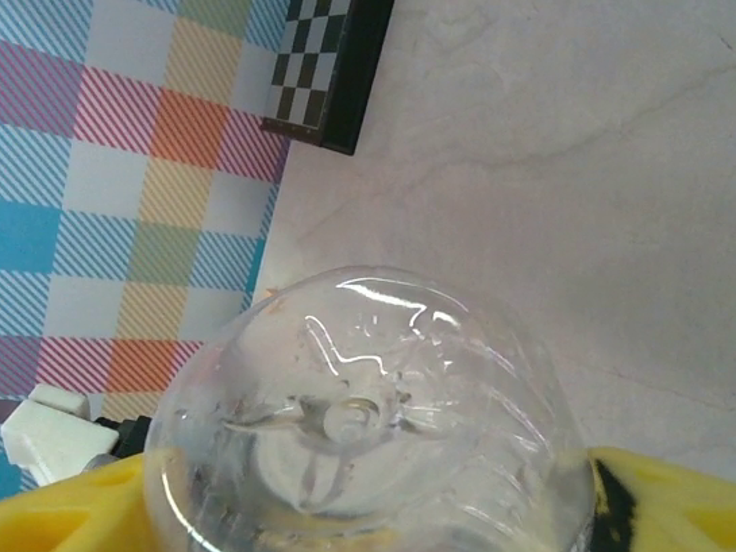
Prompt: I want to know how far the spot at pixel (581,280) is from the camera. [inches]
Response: Approximately 13.4 in.

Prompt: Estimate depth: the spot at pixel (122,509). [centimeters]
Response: Maybe 7.1 cm.

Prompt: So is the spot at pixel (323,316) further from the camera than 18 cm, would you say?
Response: No.

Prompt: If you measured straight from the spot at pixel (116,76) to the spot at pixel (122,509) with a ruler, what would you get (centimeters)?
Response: I get 68.1 cm.

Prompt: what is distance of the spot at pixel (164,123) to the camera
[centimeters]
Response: I'd say 68.1 cm.

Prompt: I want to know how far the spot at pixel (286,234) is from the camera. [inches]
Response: I'd estimate 27.5 in.

